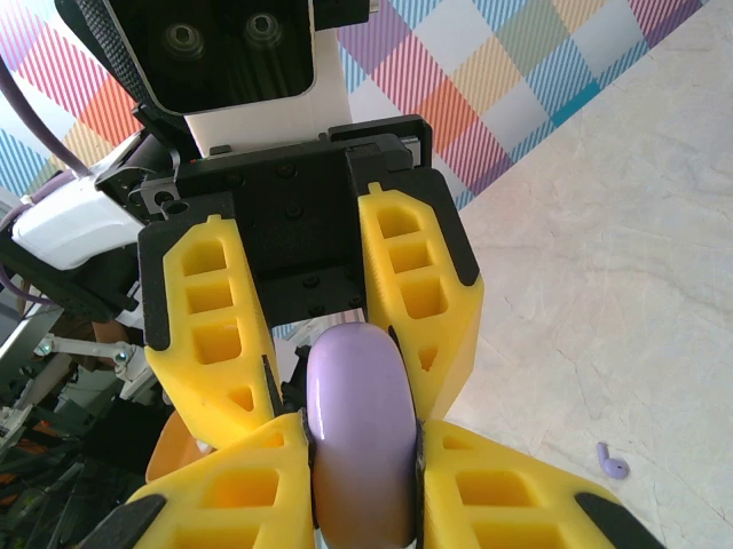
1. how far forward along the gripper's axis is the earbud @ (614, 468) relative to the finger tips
around 7.5 inches
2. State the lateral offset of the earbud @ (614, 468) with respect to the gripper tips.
8.1 inches right
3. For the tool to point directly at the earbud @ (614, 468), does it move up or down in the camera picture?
down
